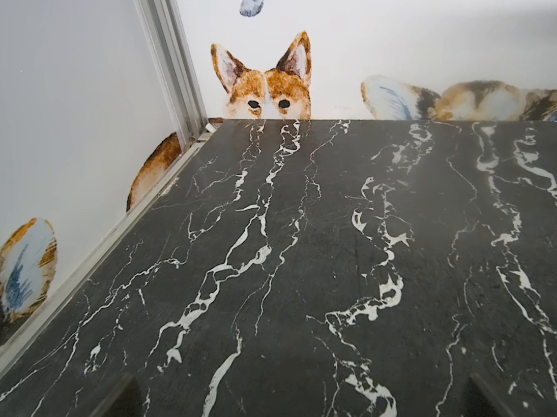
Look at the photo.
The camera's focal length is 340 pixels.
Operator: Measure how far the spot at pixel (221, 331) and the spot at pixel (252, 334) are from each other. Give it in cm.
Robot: 2.2 cm
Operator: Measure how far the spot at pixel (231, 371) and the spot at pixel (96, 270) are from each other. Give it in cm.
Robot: 15.6 cm
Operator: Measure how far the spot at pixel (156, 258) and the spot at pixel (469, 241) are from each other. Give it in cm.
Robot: 25.8 cm
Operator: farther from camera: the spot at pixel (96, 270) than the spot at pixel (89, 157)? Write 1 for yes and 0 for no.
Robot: 0
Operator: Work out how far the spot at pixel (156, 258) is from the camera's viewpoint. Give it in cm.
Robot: 30.1 cm
